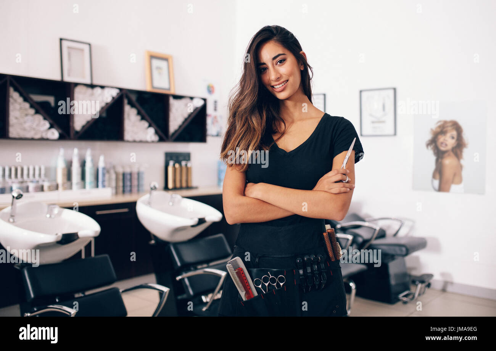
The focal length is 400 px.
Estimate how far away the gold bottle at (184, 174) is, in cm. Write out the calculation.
Edge pixels: (184, 160), (184, 188)
Actual size ≈ 27.5 cm
Size in pixels = 188 − 160 = 28 px
Distance from the camera = focal length × actual size / size in pixels = 400 × 27.5 / 28 = 392.9 cm
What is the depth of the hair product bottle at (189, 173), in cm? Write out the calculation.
Edge pixels: (189, 161), (189, 188)
Actual size ≈ 27.2 cm
Size in pixels = 188 − 161 = 27 px
Distance from the camera = focal length × actual size / size in pixels = 400 × 27.2 / 27 = 403.0 cm
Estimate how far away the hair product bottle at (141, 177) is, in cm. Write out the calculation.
Edge pixels: (141, 165), (141, 192)
Actual size ≈ 25.0 cm
Size in pixels = 192 − 165 = 27 px
Distance from the camera = focal length × actual size / size in pixels = 400 × 25.0 / 27 = 370.4 cm
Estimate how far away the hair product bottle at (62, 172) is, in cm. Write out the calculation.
Edge pixels: (61, 148), (61, 190)
Actual size ≈ 33.0 cm
Size in pixels = 190 − 148 = 42 px
Distance from the camera = focal length × actual size / size in pixels = 400 × 33.0 / 42 = 314.3 cm
